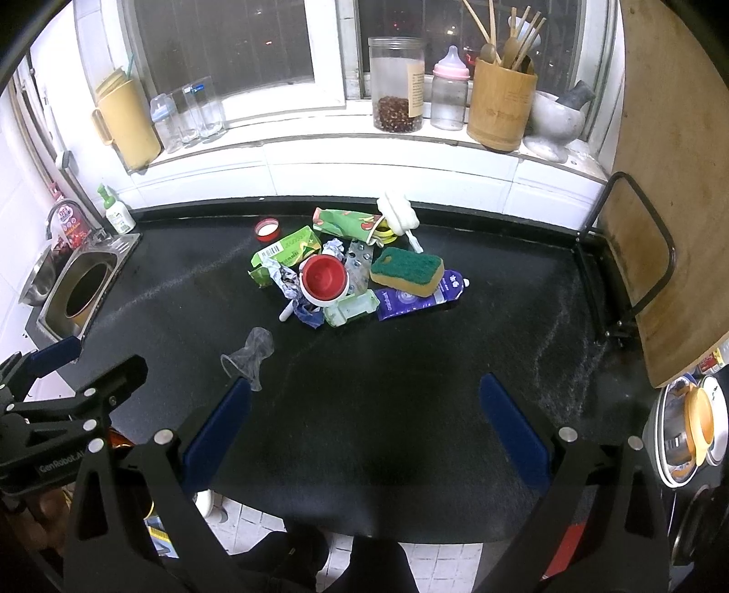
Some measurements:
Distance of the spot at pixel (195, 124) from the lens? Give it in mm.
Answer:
452 millimetres.
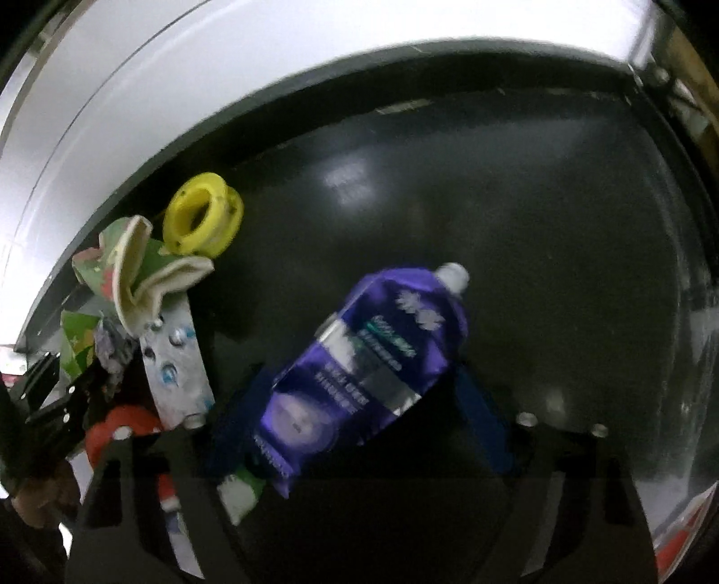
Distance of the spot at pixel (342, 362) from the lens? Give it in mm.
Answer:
105 millimetres.
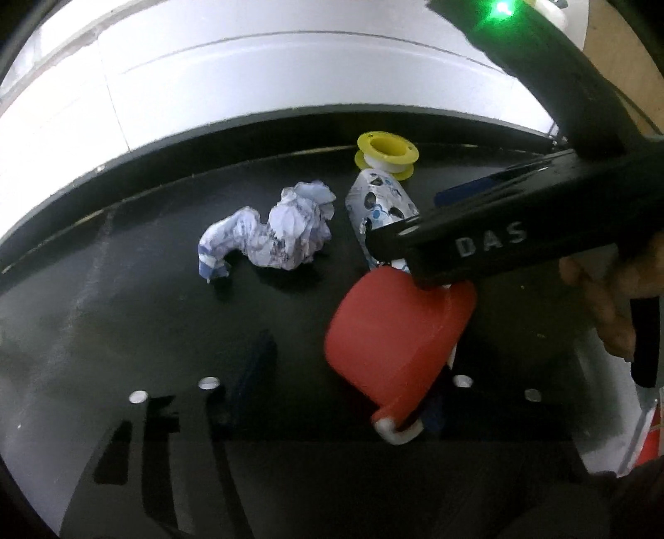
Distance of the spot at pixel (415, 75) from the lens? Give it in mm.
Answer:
190 millimetres.
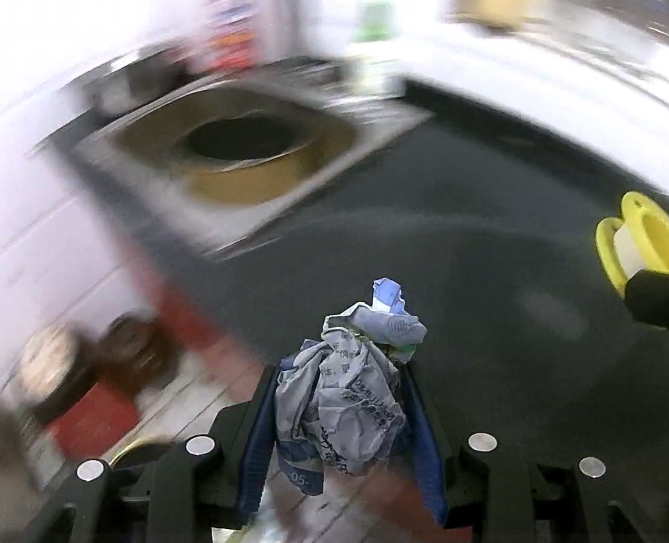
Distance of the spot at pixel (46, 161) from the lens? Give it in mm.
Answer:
664 millimetres.
